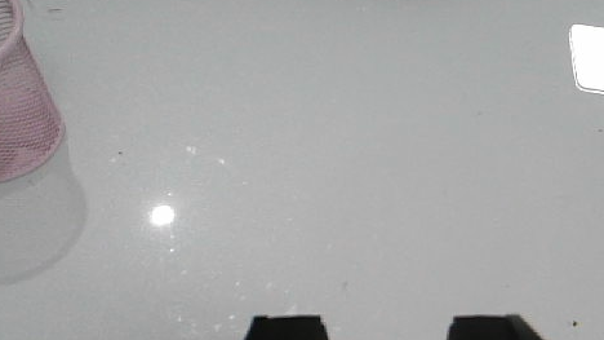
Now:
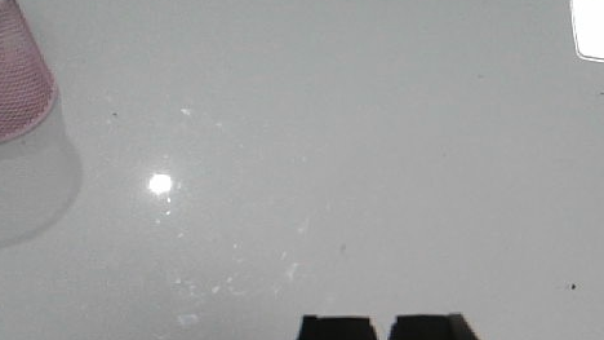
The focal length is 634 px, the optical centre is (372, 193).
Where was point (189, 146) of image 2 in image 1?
[192, 183]
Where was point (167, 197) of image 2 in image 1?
[170, 234]
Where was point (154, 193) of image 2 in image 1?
[157, 231]
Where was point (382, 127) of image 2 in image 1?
[384, 162]
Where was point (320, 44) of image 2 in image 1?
[323, 81]
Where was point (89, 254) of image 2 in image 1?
[92, 291]
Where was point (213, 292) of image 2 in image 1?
[215, 330]
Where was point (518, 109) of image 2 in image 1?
[518, 143]
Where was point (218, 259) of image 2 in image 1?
[221, 295]
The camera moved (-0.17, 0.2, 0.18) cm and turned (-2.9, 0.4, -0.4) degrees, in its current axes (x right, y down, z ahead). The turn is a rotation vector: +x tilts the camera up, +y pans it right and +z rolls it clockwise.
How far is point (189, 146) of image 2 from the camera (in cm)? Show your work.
Match in image 1: (192, 183)
Lens distortion: small
Without the rotation = (192, 183) rotated by (2.9, -0.4, 0.4) degrees = (187, 150)
Parallax in y = 150 − 146 = 4 px, too small to triangulate
Estimated depth ≈ 43.0 cm
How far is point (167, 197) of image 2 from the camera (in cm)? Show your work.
Match in image 1: (170, 234)
Lens distortion: small
Without the rotation = (170, 234) rotated by (2.9, -0.4, 0.4) degrees = (165, 200)
Parallax in y = 200 − 197 = 3 px, too small to triangulate
Estimated depth ≈ 40.9 cm
